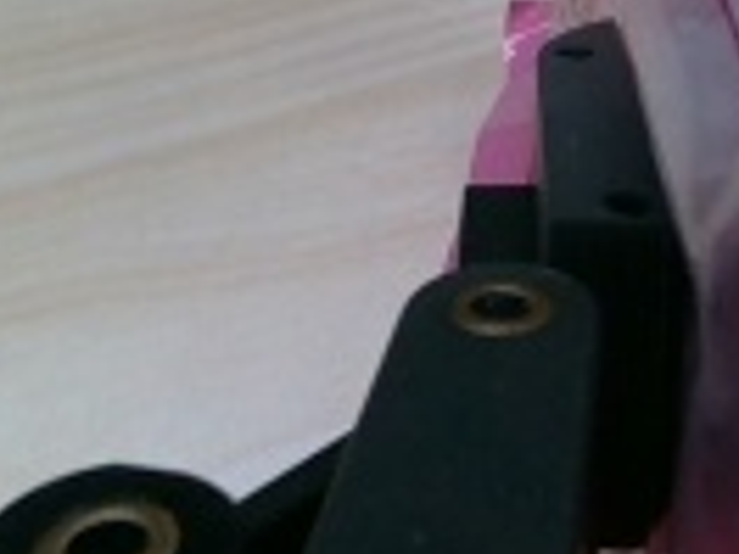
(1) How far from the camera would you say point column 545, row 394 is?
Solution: 6.9 cm
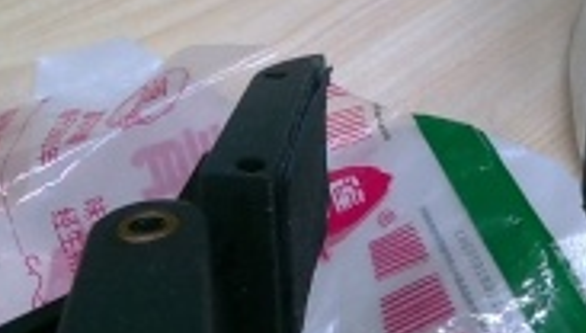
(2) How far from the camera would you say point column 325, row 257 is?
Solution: 14.2 cm
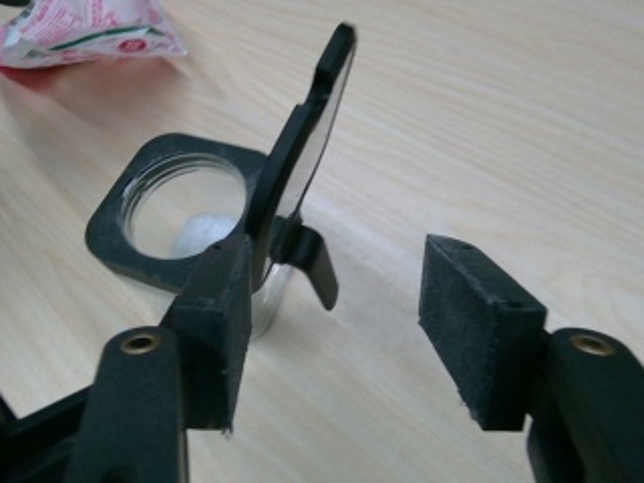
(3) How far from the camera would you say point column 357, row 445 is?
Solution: 21.5 cm
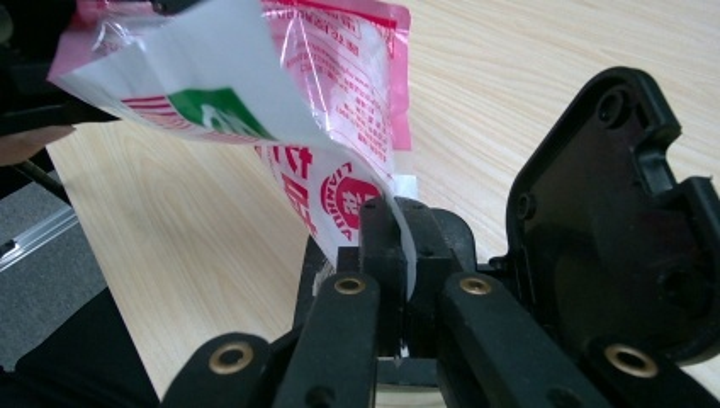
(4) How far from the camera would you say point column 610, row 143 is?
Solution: 9.4 cm
